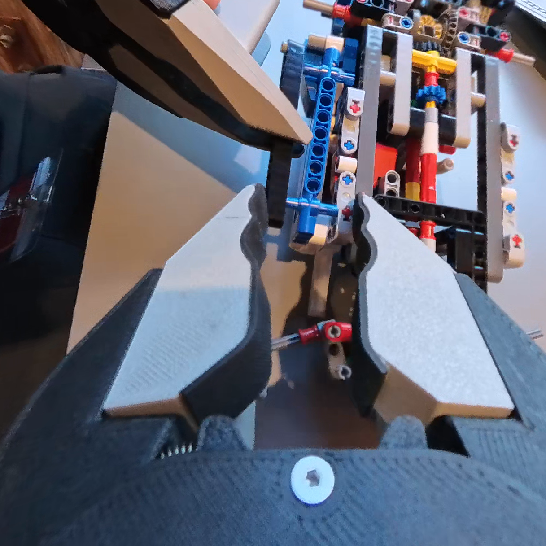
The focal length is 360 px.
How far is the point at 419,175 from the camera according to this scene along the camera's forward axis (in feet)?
0.516

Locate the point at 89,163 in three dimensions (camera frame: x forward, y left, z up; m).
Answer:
(0.320, 0.154, 0.096)

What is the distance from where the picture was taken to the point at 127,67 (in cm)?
16.7

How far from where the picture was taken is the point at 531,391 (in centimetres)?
6.4

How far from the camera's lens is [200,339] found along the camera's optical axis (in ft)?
0.259

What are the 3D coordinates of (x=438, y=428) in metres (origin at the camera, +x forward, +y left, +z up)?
(0.064, -0.030, -0.027)

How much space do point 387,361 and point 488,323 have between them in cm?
2.6

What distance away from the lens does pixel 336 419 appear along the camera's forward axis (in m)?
0.171

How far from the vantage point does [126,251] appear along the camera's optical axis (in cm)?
18.9

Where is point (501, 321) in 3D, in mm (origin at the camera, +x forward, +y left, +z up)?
(76, -51, -11)

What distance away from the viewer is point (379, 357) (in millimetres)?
72

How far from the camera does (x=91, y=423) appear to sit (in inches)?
2.64

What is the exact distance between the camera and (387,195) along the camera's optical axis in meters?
0.144
